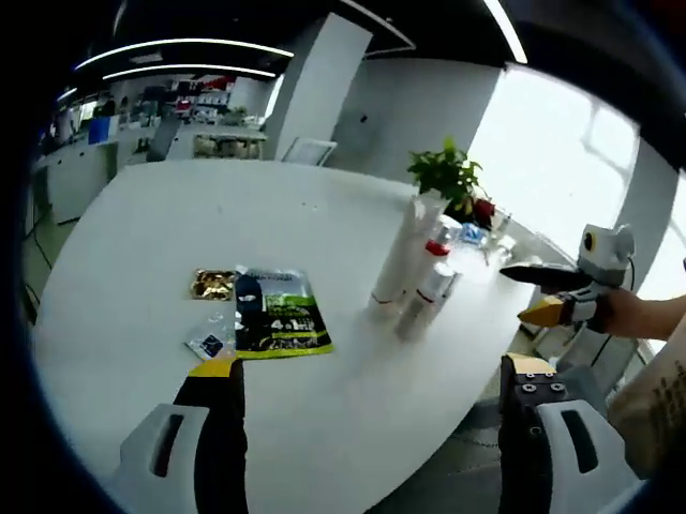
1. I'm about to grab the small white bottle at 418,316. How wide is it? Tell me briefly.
Somewhere near 35 millimeters.
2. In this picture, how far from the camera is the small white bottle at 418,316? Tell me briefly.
It's roughly 287 millimeters from the lens.
